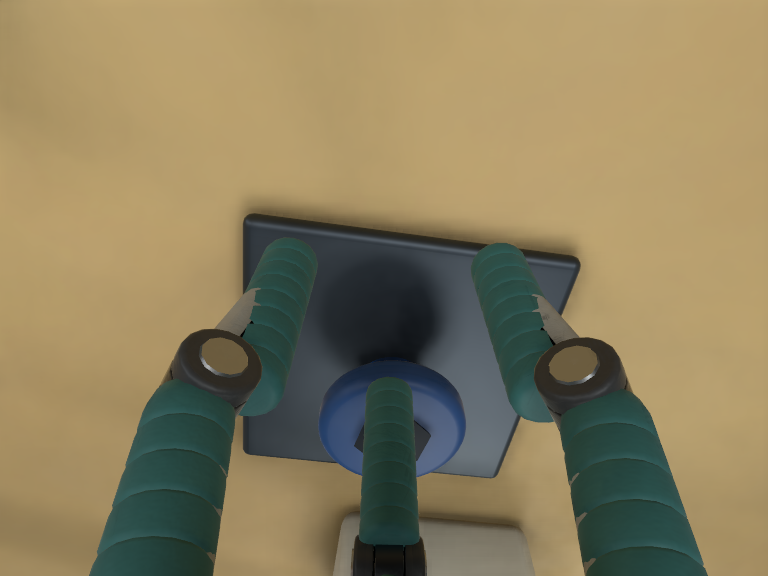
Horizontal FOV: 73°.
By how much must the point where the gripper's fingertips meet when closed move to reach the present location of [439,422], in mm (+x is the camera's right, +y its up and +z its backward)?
(17, -35, -52)

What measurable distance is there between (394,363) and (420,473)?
0.049 metres

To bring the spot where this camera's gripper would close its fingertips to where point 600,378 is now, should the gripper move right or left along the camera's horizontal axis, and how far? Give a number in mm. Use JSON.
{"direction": "right", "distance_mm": 31}

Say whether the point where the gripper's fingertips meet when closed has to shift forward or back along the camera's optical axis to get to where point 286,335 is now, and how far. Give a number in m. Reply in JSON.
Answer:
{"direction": "back", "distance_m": 0.030}

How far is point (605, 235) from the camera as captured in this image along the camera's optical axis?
0.189 meters

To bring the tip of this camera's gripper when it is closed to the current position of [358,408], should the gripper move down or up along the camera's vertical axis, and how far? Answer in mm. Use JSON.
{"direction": "down", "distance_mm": 29}

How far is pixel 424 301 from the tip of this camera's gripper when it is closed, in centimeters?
6.7

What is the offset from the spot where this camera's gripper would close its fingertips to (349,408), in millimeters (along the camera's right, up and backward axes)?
(-14, -29, -48)

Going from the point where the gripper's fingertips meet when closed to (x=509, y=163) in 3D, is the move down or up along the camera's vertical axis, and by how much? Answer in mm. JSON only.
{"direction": "up", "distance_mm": 55}

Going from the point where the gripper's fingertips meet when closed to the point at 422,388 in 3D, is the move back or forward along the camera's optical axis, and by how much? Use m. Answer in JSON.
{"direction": "forward", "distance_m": 0.044}

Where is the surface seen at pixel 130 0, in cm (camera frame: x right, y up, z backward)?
(-7.3, 8.3, -14.9)

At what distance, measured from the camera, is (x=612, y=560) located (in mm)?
61

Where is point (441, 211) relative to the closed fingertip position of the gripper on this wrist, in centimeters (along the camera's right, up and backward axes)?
(1.8, 4.0, -5.5)

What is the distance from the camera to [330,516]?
0.279 m

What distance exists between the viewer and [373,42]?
0.155m

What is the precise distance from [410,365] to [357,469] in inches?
1.92

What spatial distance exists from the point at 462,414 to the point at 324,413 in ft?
0.159

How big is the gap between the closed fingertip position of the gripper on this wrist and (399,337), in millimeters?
75

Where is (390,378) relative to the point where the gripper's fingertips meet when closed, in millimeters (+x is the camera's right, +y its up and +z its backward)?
(0, -14, -21)

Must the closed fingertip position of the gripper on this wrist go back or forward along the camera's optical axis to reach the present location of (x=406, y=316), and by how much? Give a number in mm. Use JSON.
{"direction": "forward", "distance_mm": 69}
